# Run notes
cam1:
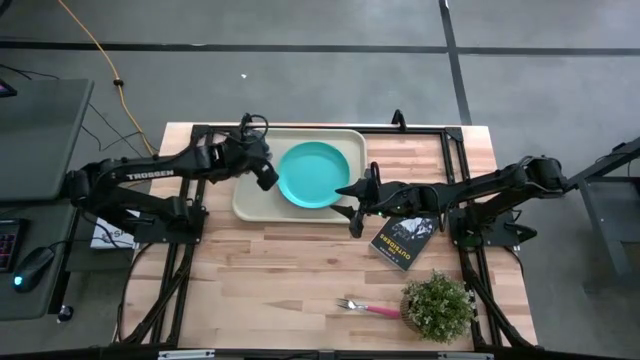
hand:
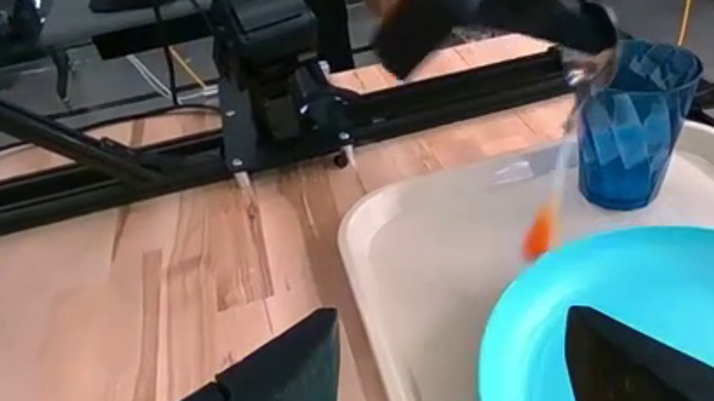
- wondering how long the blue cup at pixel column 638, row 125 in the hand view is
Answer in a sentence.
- Taking its longest dimension, the blue cup at pixel column 638, row 125 in the hand view measures about 12.8 centimeters.
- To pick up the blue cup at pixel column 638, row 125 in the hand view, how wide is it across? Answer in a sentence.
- Side to side, the width of the blue cup at pixel column 638, row 125 in the hand view is about 7.8 centimeters.
